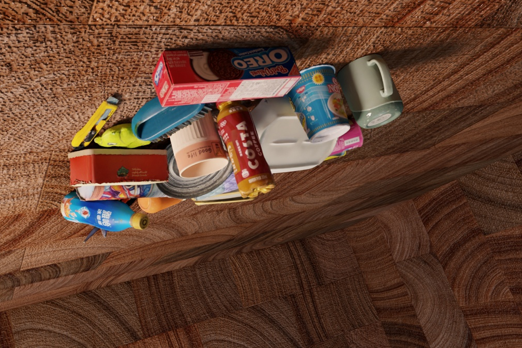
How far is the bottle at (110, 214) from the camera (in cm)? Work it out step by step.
Edges: (60, 205), (149, 222)
True span: about 18.3 cm
Span in the image = sqrt((149 - 60)^2 + (222 - 205)^2) = 91 px
Focal length: about 480 px
Depth = focal length * true span / span in the image = 480 * 18.3 / 91 = 96.5 cm
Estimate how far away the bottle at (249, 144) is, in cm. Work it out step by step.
Edges: (225, 101), (257, 195)
True span: about 15.9 cm
Span in the image = sqrt((257 - 225)^2 + (195 - 101)^2) = 99 px
Depth = focal length * true span / span in the image = 480 * 15.9 / 99 = 77.1 cm
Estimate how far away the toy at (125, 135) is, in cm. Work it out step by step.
Edges: (94, 141), (149, 141)
True span: about 9.4 cm
Span in the image = 149 - 94 = 55 px
Depth = focal length * true span / span in the image = 480 * 9.4 / 55 = 82.0 cm
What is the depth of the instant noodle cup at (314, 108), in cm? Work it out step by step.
Edges: (306, 68), (327, 141)
True span: about 13.0 cm
Span in the image = sqrt((327 - 306)^2 + (141 - 68)^2) = 76 px
Depth = focal length * true span / span in the image = 480 * 13.0 / 76 = 82.1 cm
